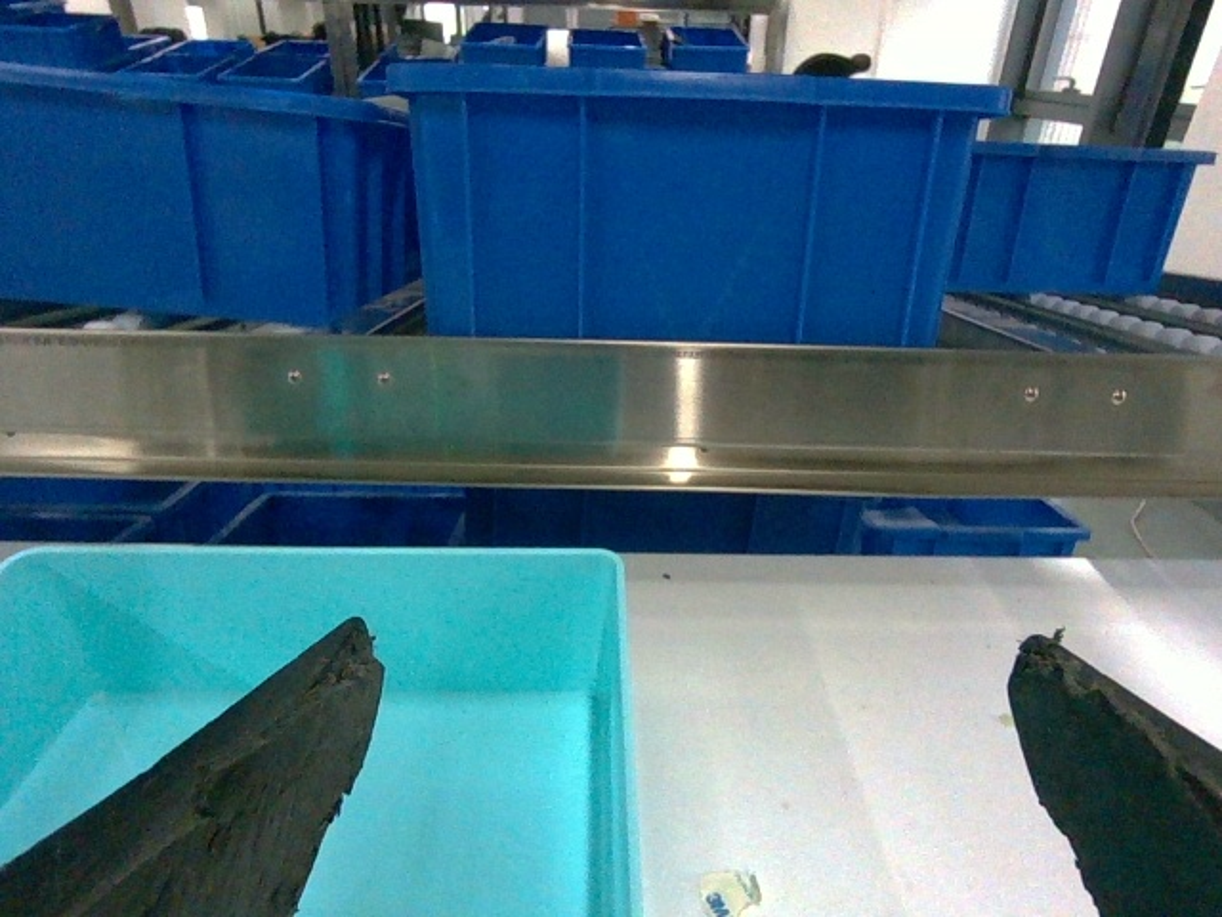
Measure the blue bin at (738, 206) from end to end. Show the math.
Actual size: about 32.0 cm
Endpoints: (419, 199), (959, 212)
Size in the image = sqrt((959 - 419)^2 + (212 - 199)^2) = 540 px
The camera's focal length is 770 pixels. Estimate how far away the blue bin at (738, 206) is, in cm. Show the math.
Depth = focal length * actual size / size in the image = 770 * 32.0 / 540 = 45.6 cm
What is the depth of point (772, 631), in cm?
51.4
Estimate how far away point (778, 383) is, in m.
0.480
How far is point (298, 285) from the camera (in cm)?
60.5
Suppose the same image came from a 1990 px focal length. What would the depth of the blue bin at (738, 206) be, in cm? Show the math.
Depth = focal length * actual size / size in the image = 1990 * 32.0 / 540 = 117.9 cm
